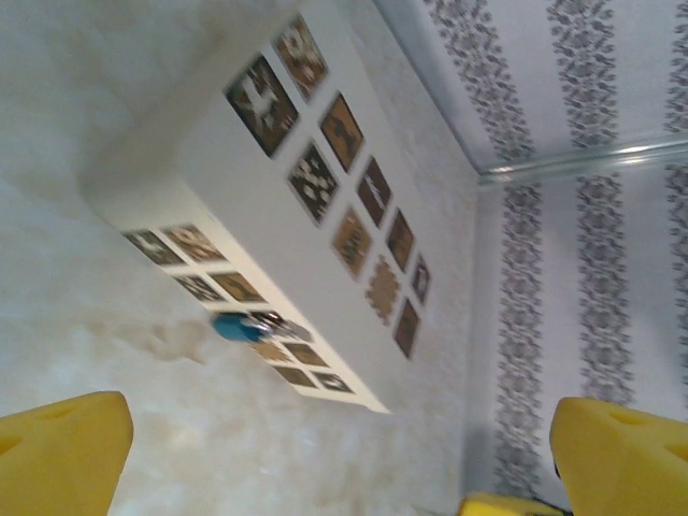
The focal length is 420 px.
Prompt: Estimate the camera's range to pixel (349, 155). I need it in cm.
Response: From the lens, pixel (349, 155) is about 27.4 centimeters away.

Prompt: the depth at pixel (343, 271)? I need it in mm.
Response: In camera coordinates, pixel (343, 271) has a depth of 263 millimeters.

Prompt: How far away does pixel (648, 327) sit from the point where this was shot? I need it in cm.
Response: The z-distance from the camera to pixel (648, 327) is 66.7 centimeters.

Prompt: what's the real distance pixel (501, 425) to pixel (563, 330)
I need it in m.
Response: As the crow flies, pixel (501, 425) to pixel (563, 330) is 0.198 meters.

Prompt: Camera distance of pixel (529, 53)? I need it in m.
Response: Pixel (529, 53) lies at roughly 0.596 meters from the camera.

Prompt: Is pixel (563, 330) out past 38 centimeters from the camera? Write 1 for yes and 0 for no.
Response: 1

